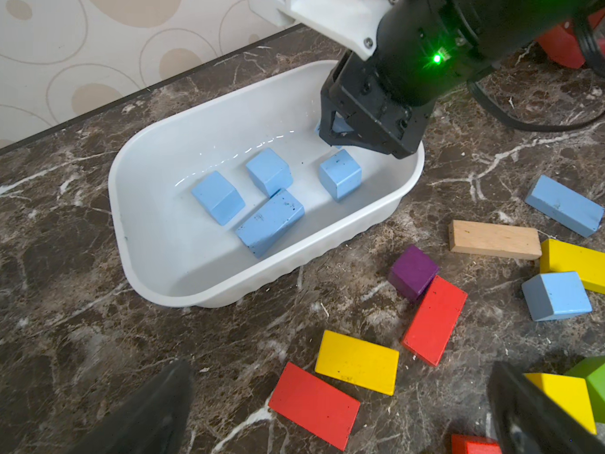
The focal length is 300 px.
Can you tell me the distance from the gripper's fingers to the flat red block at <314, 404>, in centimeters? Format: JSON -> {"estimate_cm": 14.2}
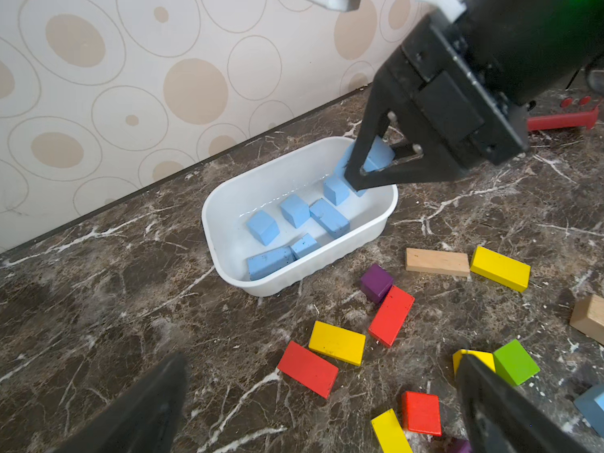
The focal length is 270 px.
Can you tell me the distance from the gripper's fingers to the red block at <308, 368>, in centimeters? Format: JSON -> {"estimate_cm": 22.0}
